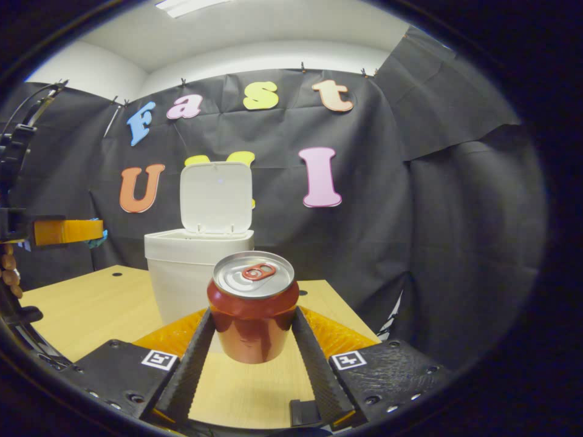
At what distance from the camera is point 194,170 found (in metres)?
0.442

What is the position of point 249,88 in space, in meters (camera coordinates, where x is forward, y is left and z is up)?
(0.862, 0.194, 0.861)

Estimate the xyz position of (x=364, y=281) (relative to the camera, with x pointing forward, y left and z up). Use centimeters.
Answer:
(81.4, -34.8, -32.4)

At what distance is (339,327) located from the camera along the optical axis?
0.331 feet

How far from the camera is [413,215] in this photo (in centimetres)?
76.3

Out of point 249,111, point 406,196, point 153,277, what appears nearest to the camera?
point 153,277

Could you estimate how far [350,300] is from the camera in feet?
2.683

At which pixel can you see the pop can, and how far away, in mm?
(252, 307), 96 mm

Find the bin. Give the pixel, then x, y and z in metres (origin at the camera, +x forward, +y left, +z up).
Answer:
[197, 267], at (0.276, 0.148, -0.090)

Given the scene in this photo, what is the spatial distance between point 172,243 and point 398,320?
40.61 inches

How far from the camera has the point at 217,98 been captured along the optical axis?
863mm

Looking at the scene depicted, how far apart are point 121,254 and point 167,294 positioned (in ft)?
2.963

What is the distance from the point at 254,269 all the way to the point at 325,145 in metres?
0.846

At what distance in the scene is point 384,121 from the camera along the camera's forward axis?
78.7 cm

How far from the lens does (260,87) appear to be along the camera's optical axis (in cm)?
86.2

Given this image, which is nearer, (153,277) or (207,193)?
(153,277)

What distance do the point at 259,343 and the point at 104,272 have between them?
1035mm

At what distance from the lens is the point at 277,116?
2.839ft

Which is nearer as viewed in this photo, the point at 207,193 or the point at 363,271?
the point at 207,193
